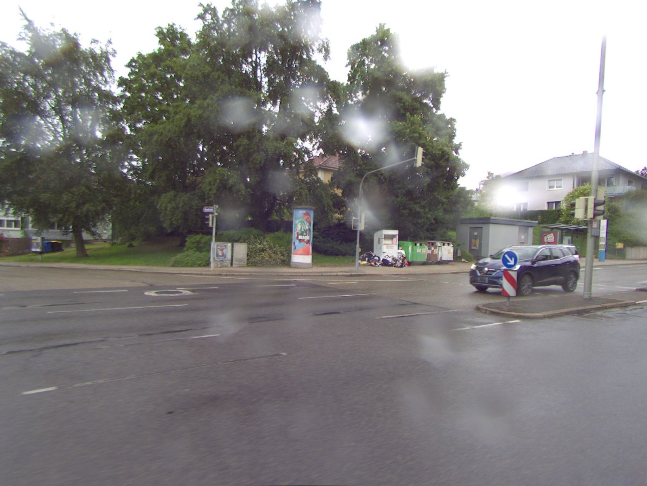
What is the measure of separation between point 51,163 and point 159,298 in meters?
20.8

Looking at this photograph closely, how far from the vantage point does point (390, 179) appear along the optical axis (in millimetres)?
33286

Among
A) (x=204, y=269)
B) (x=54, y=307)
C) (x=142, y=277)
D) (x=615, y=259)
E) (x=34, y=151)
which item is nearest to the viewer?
(x=54, y=307)

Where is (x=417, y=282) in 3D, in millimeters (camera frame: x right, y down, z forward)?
(3756, 1521, 16063)

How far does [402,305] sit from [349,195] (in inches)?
808

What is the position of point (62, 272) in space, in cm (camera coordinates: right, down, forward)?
(-1148, 125, 1702)

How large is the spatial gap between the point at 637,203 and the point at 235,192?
40241mm

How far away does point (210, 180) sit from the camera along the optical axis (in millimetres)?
21919

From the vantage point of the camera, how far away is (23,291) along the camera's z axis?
34.4 ft

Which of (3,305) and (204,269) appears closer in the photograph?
(3,305)

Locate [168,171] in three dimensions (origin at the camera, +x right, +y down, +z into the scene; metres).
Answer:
(-9.88, -4.36, 24.99)

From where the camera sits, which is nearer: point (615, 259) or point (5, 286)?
point (5, 286)

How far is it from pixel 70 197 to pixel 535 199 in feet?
180

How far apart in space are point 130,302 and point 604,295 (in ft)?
43.4

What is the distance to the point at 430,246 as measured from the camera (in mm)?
27227

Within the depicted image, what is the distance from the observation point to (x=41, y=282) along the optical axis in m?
13.0

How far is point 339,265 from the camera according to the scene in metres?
23.1

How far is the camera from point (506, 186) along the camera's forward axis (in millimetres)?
59095

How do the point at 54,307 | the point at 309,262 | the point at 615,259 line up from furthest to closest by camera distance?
1. the point at 615,259
2. the point at 309,262
3. the point at 54,307

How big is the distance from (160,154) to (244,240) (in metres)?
9.38

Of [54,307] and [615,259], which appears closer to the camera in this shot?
[54,307]

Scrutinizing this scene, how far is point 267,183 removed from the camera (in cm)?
2337

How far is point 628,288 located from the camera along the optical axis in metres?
14.7
